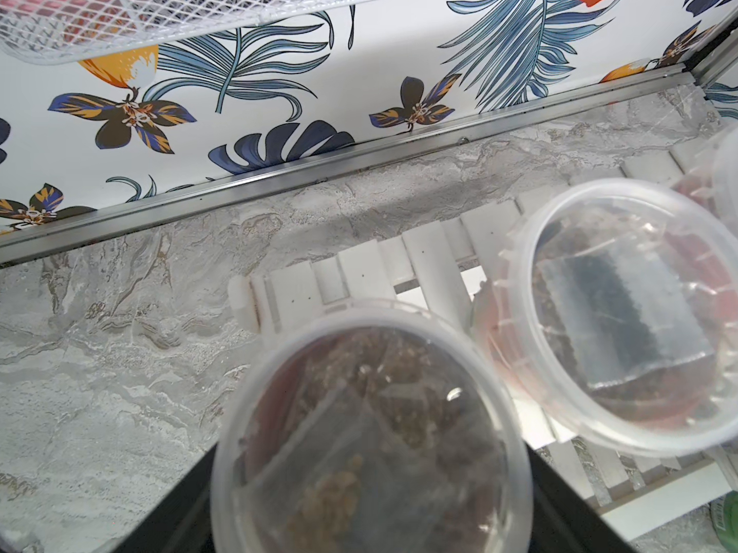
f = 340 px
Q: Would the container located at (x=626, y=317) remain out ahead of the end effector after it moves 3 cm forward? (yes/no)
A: no
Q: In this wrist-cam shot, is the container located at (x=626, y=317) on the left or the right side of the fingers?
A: Right.
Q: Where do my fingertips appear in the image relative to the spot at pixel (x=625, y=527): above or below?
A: Above.
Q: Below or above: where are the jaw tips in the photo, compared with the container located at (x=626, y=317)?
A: Below.
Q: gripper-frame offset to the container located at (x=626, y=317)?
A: Right: 6.9 cm, up: 3.3 cm, forward: 1.5 cm.
